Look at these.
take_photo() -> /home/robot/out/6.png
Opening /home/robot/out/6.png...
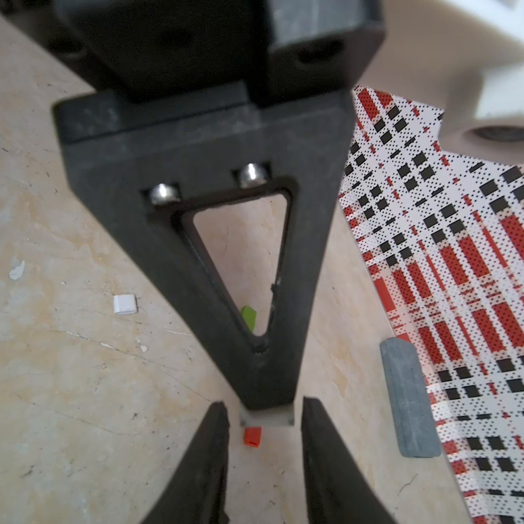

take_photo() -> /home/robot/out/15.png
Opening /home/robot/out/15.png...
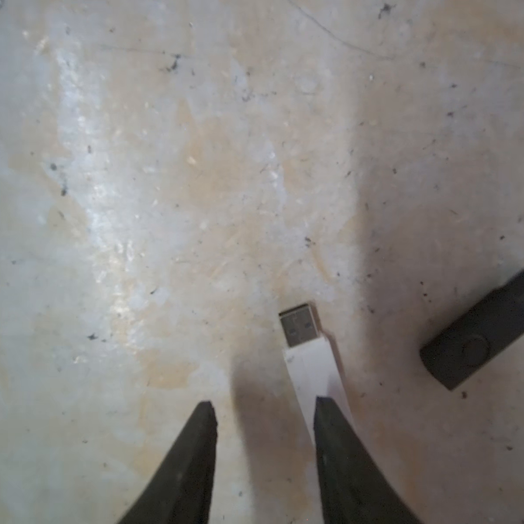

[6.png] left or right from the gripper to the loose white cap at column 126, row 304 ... left
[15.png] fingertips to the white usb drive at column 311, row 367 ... 2.7 cm
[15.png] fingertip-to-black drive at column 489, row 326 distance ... 9.0 cm
